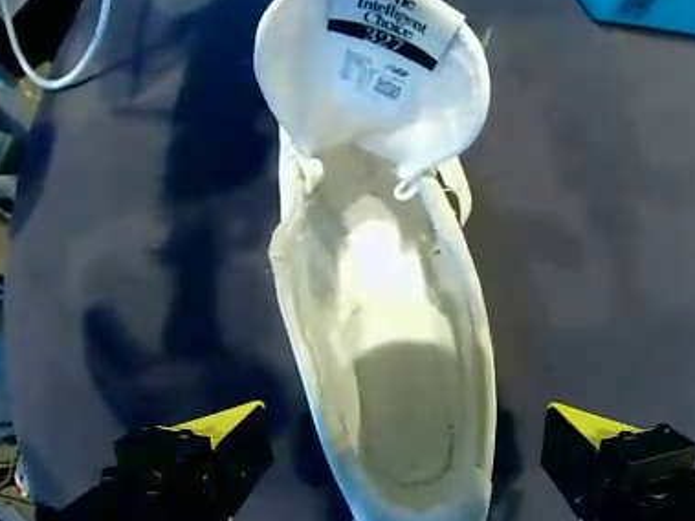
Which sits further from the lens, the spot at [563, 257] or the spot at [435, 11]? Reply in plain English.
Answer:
The spot at [563, 257] is the farther one.
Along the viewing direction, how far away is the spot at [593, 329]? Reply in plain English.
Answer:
I'd estimate 208 mm.
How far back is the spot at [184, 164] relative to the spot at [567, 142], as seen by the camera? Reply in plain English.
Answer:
Estimated 40 mm.
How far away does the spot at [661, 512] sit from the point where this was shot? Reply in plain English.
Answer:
The depth is 41 mm.
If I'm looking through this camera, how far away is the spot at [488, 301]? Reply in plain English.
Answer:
223 mm from the camera.
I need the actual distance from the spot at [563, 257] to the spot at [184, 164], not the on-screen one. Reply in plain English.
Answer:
285 mm
